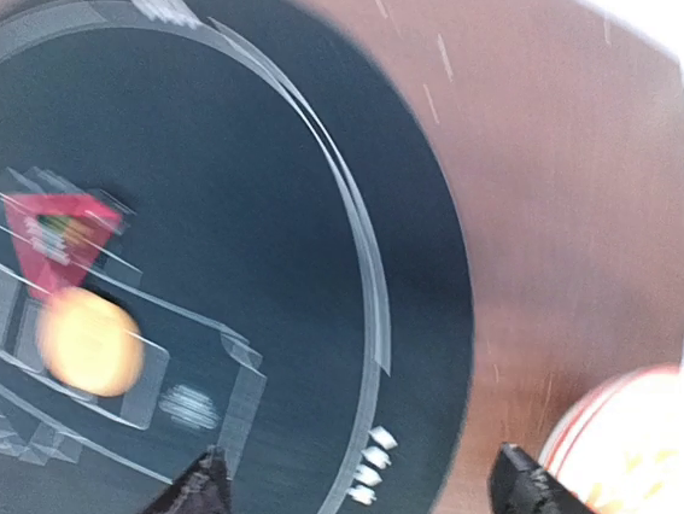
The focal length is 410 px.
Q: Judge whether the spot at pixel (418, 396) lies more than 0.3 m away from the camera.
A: no
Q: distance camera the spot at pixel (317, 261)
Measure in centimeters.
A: ~19.1 cm
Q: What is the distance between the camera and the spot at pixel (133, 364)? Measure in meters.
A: ~0.177 m
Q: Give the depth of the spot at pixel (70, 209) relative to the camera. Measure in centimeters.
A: ~17.3 cm
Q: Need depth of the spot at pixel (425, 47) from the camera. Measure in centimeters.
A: ~21.4 cm
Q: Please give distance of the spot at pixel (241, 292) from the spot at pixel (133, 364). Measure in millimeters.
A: ~66 mm
